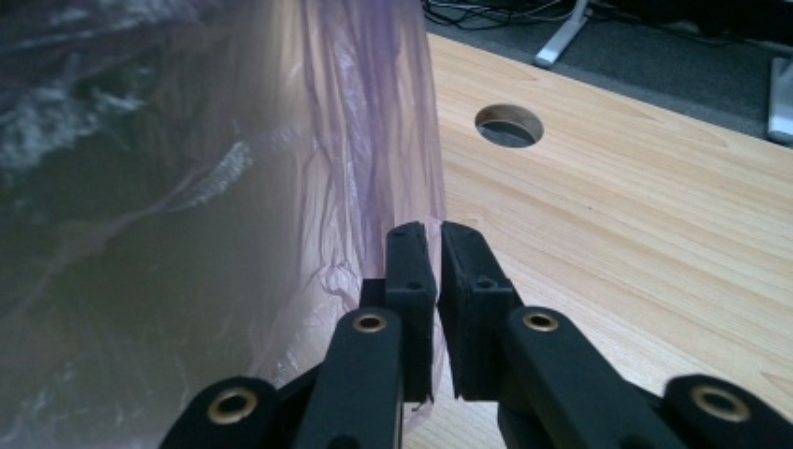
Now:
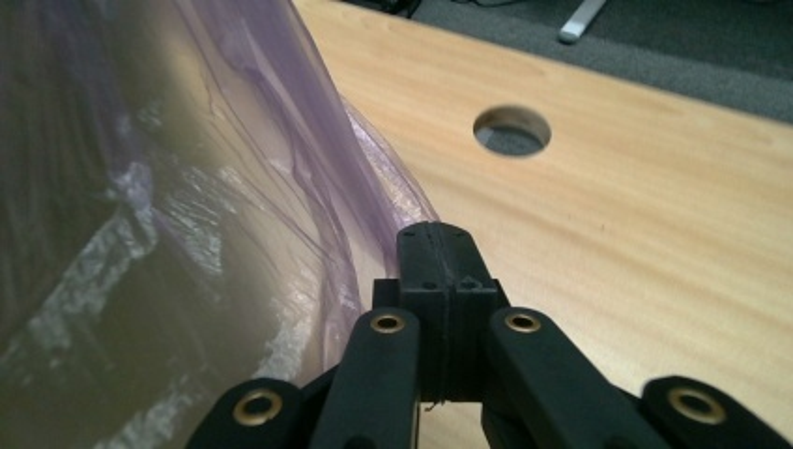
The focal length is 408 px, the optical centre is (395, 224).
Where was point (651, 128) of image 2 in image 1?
[629, 129]
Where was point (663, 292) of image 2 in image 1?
[641, 261]
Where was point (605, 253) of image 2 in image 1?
[592, 229]
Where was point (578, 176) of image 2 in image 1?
[568, 165]
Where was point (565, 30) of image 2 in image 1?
[540, 56]
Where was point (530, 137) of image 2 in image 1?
[524, 133]
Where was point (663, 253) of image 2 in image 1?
[640, 230]
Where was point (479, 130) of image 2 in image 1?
[480, 124]
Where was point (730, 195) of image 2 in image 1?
[694, 186]
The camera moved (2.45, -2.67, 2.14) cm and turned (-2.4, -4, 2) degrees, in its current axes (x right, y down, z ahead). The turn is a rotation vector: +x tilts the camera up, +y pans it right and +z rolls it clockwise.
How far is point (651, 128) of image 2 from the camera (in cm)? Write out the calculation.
Same point in image 1: (629, 129)
Lens distortion: small
Corrected for the turn = (629, 129) rotated by (2.4, 4, -2) degrees = (667, 97)
Disparity in y = 97 - 128 = -31 px
Pixels from centre = 97 - 224 = -127 px
Depth = (focal length · move down - pixels from centre · move ahead) / disparity = (408 · (-2.67) - (-127) · 2.14) / (-31) = (-1089.36 - (-271.78)) / (-31) = -817.58 / (-31) = 26.4 cm
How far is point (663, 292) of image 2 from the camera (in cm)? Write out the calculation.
Same point in image 1: (641, 261)
Lens distortion: small
Corrected for the turn = (641, 261) rotated by (2.4, 4, -2) degrees = (682, 236)
Disparity in y = 236 - 292 = -56 px
Pixels from centre = 236 - 224 = 12 px
Depth = (focal length · move down - pixels from centre · move ahead) / disparity = (408 · (-2.67) - 12 · 2.14) / (-56) = (-1089.36 - 25.68) / (-56) = -1115.04 / (-56) = 19.9 cm
